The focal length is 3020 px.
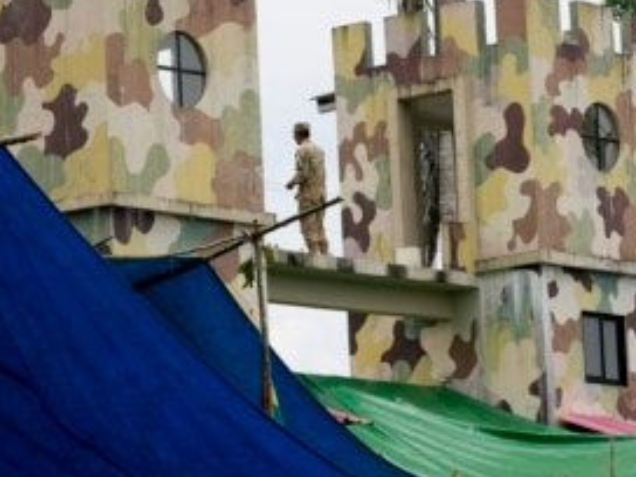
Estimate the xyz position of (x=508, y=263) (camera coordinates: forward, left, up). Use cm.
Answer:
(3211, -201, -26)

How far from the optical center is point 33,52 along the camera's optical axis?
2787cm

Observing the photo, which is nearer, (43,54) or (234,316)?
(234,316)

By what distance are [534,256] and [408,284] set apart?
4.47ft

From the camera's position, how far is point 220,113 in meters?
28.6

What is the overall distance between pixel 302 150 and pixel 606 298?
19.6 feet

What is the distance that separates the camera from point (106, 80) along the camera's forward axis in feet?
90.3

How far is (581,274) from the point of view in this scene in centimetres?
3261

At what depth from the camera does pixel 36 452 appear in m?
17.2

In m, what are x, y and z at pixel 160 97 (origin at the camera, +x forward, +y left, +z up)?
(27.91, 1.46, 1.31)

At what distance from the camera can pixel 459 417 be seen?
30.7 metres

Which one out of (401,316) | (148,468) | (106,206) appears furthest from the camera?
(401,316)

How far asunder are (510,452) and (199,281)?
953 centimetres

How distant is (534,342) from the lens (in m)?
31.8

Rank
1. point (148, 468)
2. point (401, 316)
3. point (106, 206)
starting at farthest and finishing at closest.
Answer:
point (401, 316)
point (106, 206)
point (148, 468)

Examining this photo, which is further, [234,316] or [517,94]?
[517,94]

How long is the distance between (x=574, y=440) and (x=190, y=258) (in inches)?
421

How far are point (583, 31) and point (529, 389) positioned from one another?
408 cm

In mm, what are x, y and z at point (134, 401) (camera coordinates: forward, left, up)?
(16404, 996, -882)

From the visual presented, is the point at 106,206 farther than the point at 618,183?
No

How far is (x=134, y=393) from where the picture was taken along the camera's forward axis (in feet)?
53.7

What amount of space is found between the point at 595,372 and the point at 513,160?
2.49m

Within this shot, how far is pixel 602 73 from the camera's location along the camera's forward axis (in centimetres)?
3335
